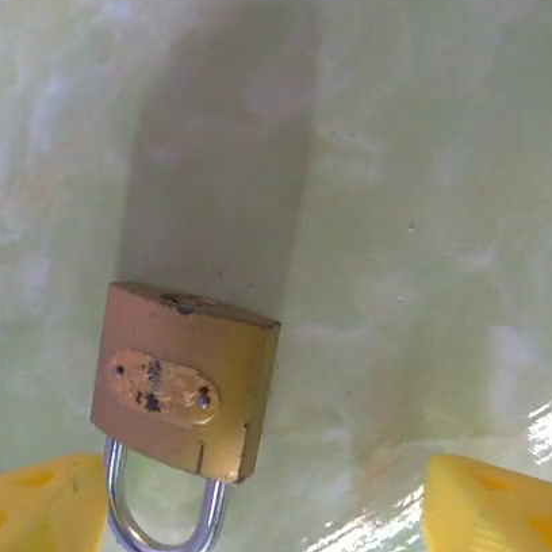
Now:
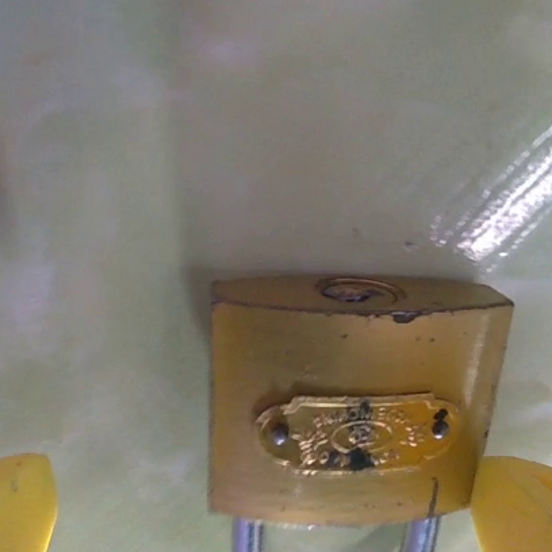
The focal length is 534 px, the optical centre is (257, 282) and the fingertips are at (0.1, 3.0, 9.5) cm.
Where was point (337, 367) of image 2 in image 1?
[147, 335]
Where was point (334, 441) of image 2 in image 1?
[140, 385]
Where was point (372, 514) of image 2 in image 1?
[162, 452]
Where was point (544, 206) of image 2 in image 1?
[340, 276]
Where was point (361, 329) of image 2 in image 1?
[160, 312]
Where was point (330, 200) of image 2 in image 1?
[206, 250]
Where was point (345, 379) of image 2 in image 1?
[150, 344]
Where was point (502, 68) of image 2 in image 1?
[316, 184]
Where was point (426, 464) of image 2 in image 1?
[194, 426]
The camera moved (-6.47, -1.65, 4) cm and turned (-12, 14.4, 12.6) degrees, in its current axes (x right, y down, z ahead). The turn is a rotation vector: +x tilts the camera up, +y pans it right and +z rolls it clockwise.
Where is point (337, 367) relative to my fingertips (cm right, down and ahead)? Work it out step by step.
Match in image 1: (147, 335)
Lens distortion: small
Without the rotation = (147, 335) rotated by (12, -14.4, -12.6) degrees = (1, 263)
Disparity in x = 1 − 337 = -336 px
Pixels from centre = 1 − 257 = -256 px
Depth = (focal length × move right − pixels from centre × move ahead) ÷ disparity = (534 × (-6.47) − (-256) × 4) ÷ (-336) = (-3454.98 − (-1024)) ÷ (-336) = -2430.98 ÷ (-336) = 7.2 cm
Right of the camera = (x − centre x) × depth ÷ focal length = (337 − 257) × 7.2 ÷ 534 = 1.1 cm
Down from the camera = (y − centre y) × depth ÷ focal length = (367 − 282) × 7.2 ÷ 534 = 1.1 cm
Offset = (right, down, depth) − fingertips = (1.1, 1.1, 7.2) − (0.1, 3.0, 9.5) = (1.0, -1.9, -2.3) cm
Between the fingers? no
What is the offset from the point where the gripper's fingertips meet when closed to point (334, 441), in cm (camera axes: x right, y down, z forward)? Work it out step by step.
Match in image 1: (140, 385)
Lens distortion: small
Without the rotation = (140, 385) rotated by (12, -14.4, -12.6) degrees = (9, 316)
Disparity in x = 9 − 334 = -325 px
Pixels from centre = 9 − 257 = -248 px
Depth = (focal length × move right − pixels from centre × move ahead) ÷ disparity = (534 × (-6.47) − (-248) × 4) ÷ (-325) = (-3454.98 − (-992)) ÷ (-325) = -2462.98 ÷ (-325) = 7.6 cm
Right of the camera = (x − centre x) × depth ÷ focal length = (334 − 257) × 7.6 ÷ 534 = 1.1 cm
Down from the camera = (y − centre y) × depth ÷ focal length = (441 − 282) × 7.6 ÷ 534 = 2.3 cm
Offset = (right, down, depth) − fingertips = (1.1, 2.3, 7.6) − (0.1, 3.0, 9.5) = (1.0, -0.7, -1.9) cm
Between the fingers? maybe
